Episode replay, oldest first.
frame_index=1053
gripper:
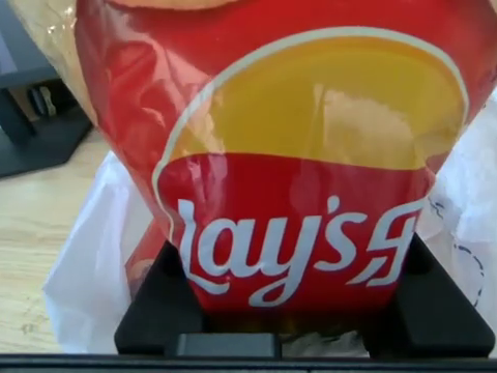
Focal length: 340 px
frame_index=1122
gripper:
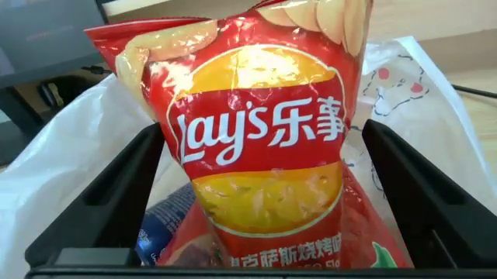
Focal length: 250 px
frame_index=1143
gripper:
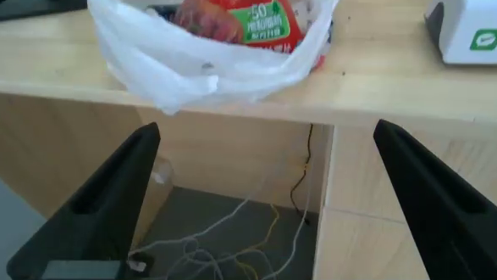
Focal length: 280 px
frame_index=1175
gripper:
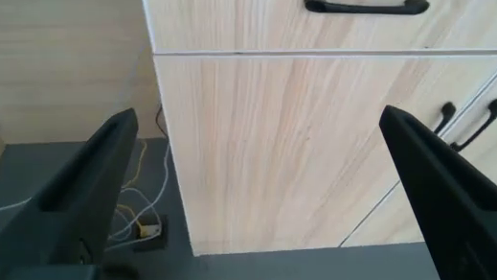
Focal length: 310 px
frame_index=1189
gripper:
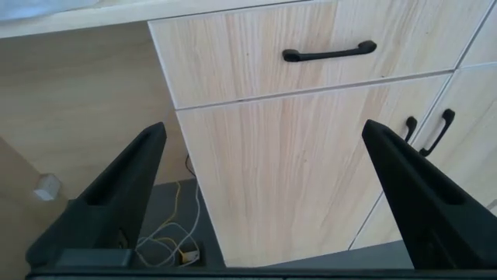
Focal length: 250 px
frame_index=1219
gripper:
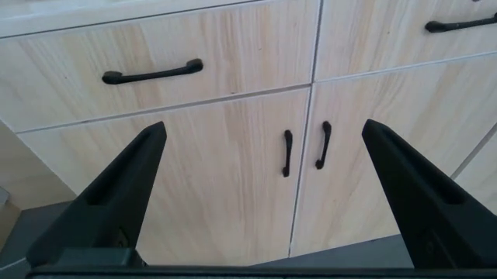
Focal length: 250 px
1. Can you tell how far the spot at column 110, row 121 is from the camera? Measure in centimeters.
38.3
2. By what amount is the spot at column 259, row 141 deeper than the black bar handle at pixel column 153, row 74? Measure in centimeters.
15.5
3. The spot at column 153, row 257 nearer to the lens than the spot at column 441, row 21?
Nope.
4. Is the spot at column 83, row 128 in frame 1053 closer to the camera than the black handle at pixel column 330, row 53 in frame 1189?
Nope.
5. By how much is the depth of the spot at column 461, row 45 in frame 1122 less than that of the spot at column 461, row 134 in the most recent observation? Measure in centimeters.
22.5
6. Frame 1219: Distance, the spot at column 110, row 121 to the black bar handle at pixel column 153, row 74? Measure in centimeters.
11.8
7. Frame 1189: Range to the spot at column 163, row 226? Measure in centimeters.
116.6
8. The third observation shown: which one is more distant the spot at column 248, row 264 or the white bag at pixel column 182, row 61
spot at column 248, row 264
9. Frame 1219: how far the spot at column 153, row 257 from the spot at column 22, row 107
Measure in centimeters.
59.5
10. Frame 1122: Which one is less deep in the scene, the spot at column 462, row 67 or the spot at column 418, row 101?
spot at column 418, row 101
